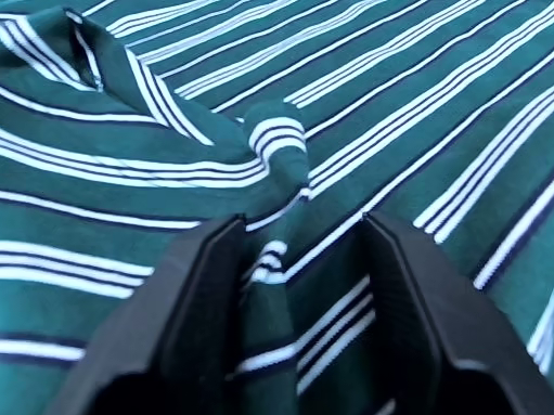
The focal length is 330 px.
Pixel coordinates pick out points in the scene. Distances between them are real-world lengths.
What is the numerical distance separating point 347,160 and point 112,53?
0.344 ft

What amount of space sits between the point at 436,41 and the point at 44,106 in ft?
0.567

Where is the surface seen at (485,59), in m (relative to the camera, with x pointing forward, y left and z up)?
(0.153, -0.097, 0.069)

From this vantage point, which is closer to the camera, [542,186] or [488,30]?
[542,186]

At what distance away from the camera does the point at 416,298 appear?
61 mm

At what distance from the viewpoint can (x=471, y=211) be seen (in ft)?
0.337

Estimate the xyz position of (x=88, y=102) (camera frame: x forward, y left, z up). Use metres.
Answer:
(0.126, 0.072, 0.040)

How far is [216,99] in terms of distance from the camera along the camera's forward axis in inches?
5.42

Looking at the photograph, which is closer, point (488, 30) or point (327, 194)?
point (327, 194)

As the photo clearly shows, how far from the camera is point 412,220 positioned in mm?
103

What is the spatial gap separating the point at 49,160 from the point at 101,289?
51 millimetres

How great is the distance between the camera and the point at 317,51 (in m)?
0.155

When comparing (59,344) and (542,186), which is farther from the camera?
(542,186)

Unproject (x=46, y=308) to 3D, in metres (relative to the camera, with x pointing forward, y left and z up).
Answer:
(0.083, 0.058, -0.025)

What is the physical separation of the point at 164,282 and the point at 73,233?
0.048m

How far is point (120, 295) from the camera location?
8.6cm

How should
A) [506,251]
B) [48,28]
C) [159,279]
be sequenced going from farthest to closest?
[48,28] > [506,251] > [159,279]

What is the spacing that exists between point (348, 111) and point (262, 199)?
0.056 m

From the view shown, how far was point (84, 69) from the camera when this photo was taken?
0.134 metres

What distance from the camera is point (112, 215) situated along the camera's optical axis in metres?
0.099

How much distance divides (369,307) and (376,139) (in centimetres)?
6.4

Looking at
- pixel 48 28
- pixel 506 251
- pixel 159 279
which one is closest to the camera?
pixel 159 279

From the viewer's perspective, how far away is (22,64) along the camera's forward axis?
0.126 metres
